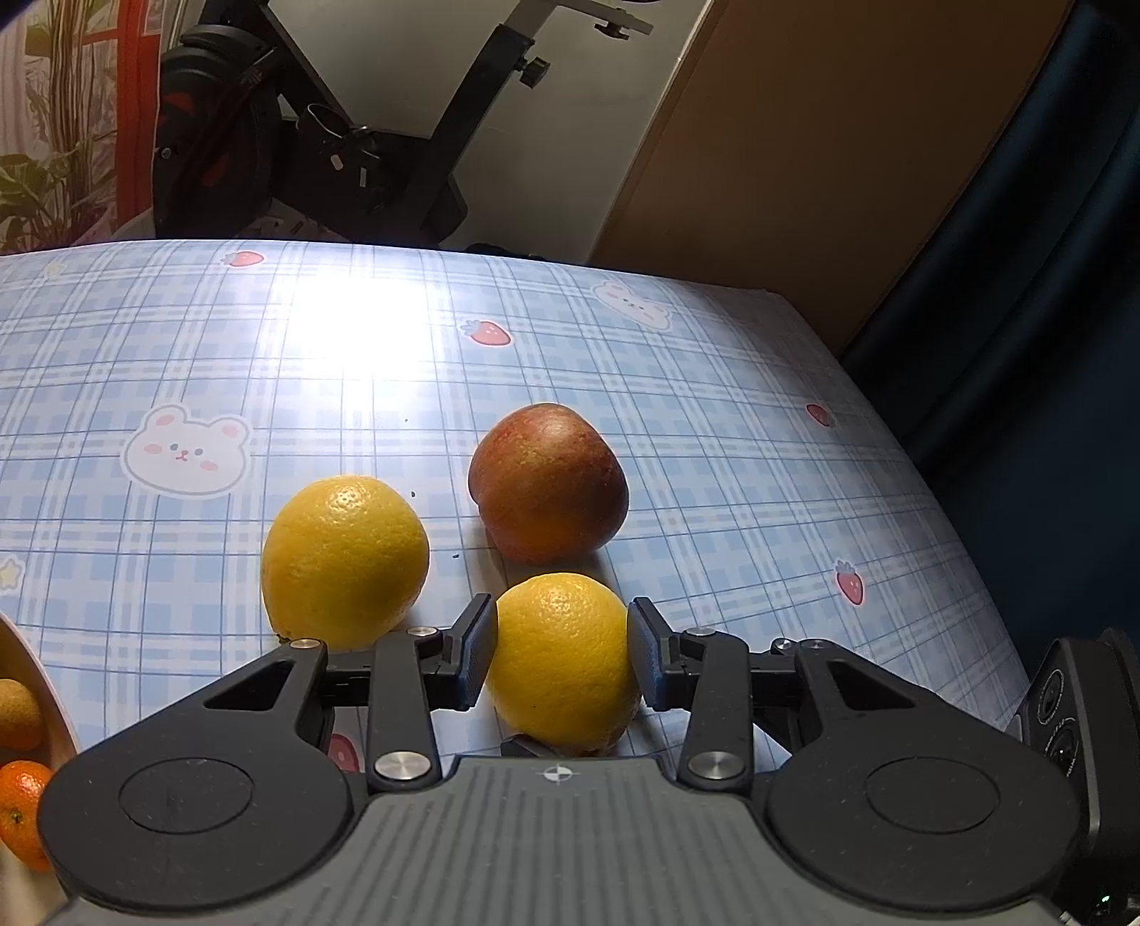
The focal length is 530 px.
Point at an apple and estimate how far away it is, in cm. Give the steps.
Location: (548, 486)
Edges: (513, 411), (580, 556)
Apparent size = √((580 - 513)² + (556 - 411)²) = 160 px
Real size ≈ 6.1 cm
Depth = focal length · real size / apparent size = 530 · 6.1 / 160 = 20.2 cm
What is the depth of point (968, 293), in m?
0.411
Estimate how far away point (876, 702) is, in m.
0.070
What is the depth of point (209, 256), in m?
0.277
